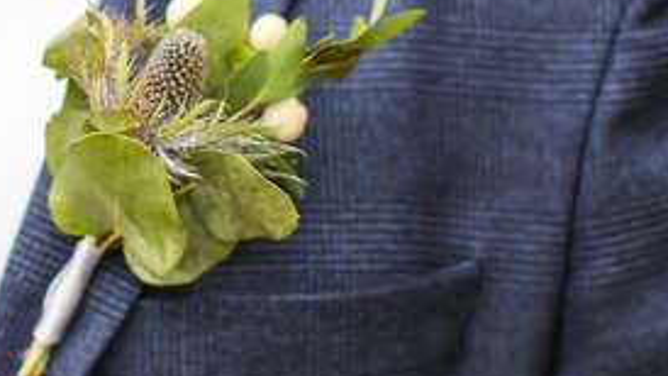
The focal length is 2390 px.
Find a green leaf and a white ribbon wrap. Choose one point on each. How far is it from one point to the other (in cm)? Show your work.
Green leaf: pixel (120, 201), depth ≈ 57.9 cm
White ribbon wrap: pixel (67, 294), depth ≈ 60.5 cm
Offset across the image ≈ 2.8 cm
Depth offset = 60.5 − 57.9 = 2.6 cm
Total distance = √(offset across the image² + depth offset²) = √(2.8² + 2.6²) = 3.8 cm
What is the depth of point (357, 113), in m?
0.62
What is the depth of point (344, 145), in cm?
61.5
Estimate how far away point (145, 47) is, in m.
0.59
